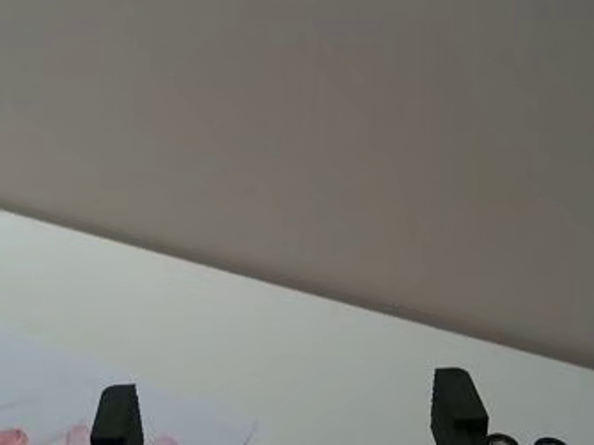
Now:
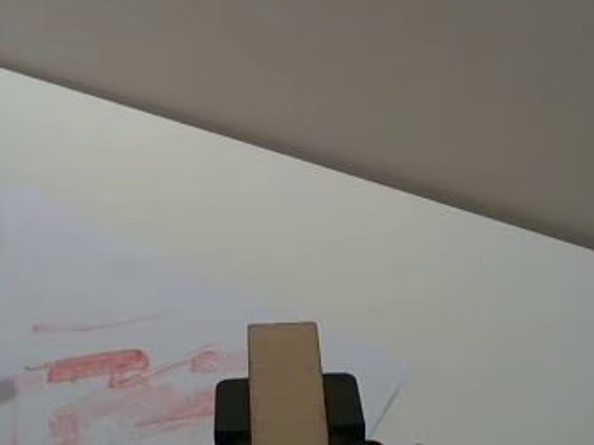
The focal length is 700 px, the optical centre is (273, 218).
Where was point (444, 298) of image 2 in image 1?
[284, 367]
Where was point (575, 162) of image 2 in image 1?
[391, 247]
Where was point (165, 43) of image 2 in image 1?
[42, 154]
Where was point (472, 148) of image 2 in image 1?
[309, 238]
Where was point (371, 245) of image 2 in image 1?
[224, 325]
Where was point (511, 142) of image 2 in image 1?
[340, 233]
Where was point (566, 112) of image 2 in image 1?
[379, 207]
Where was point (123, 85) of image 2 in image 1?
[3, 192]
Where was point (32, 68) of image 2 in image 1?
out of view
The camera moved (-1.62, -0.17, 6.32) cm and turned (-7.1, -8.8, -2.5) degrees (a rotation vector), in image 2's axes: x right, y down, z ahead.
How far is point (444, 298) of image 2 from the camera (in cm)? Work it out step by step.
Match in image 1: (284, 367)
Lens distortion: small
With the camera's turn undone = (284, 367) rotated by (7.1, 8.8, 2.5) degrees = (387, 282)
Shift in x = 387 - 444 = -57 px
Pixels from centre = 387 - 273 = 114 px
Depth = (focal length * move right - pixels from centre * move ahead) / shift = (700 * (-1.62) - 114 * 6.32) / (-57) = (-1134 - 720.48) / (-57) = -1854.48 / (-57) = 32.5 cm
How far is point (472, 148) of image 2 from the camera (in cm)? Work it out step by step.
Match in image 1: (309, 238)
Lens distortion: small
With the camera's turn undone = (309, 238) rotated by (7.1, 8.8, 2.5) degrees = (420, 154)
Shift in x = 420 - 472 = -52 px
Pixels from centre = 420 - 273 = 147 px
Depth = (focal length * move right - pixels from centre * move ahead) / shift = (700 * (-1.62) - 147 * 6.32) / (-52) = (-1134 - 929.04) / (-52) = -2063.04 / (-52) = 39.7 cm
